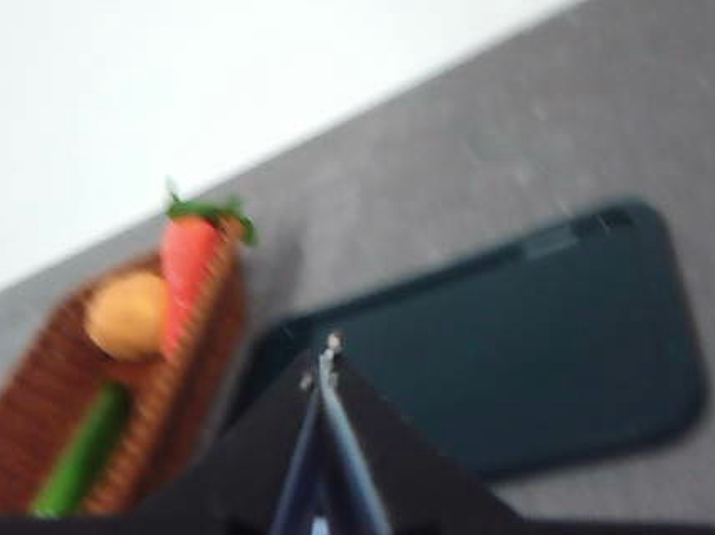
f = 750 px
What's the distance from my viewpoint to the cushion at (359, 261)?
cushion not found
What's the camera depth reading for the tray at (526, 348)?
385 mm
